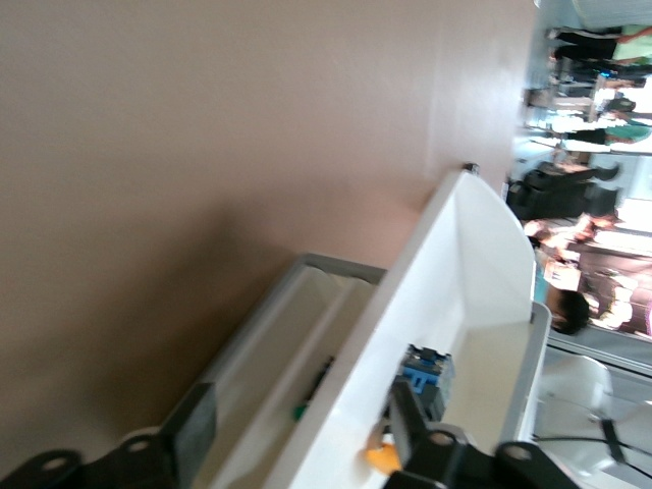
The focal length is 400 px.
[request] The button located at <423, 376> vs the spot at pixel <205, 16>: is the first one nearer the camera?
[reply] yep
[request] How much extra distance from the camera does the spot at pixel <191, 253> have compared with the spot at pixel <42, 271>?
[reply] 4.0 inches
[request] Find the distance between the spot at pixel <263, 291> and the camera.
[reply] 18.5 inches
